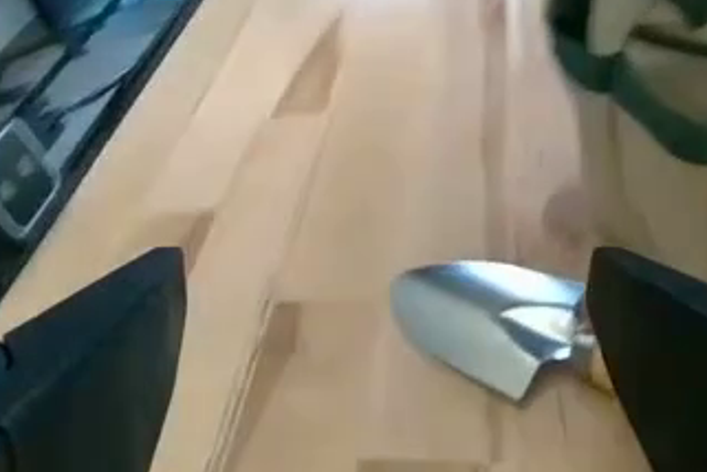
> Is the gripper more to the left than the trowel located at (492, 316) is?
yep
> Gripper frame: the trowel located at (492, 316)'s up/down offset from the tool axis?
Looks like 3.2in down.
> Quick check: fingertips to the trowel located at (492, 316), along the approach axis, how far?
4.3in more.
